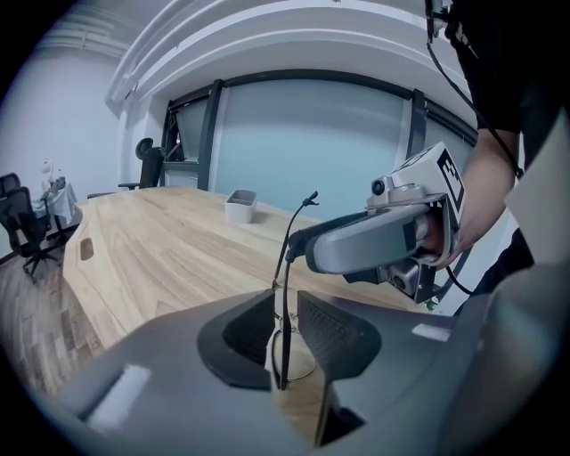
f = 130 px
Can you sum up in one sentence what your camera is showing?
A wooden table in an office-like room is seen through a wide-angle lens, with a person on the right holding a grey and white gripper device.
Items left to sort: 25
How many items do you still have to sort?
25 items
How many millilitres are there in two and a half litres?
2,500 millilitres
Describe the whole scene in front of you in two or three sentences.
A large light-wood table fills the middle of the view, with a small pale container on it and a person's hand holding a grey gripper device on the right. Behind it are big frosted windows with dark frames, and black office chairs stand on the left. Parts of a grey gripper and a thin dark object between its jaws are close to the camera.
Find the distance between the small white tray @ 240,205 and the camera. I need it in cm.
40.7 cm.
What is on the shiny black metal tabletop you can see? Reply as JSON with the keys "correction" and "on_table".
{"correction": "The tabletop is light wood, not black metal.", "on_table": "a small pale container"}
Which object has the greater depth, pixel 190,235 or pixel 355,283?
Pixel 190,235.
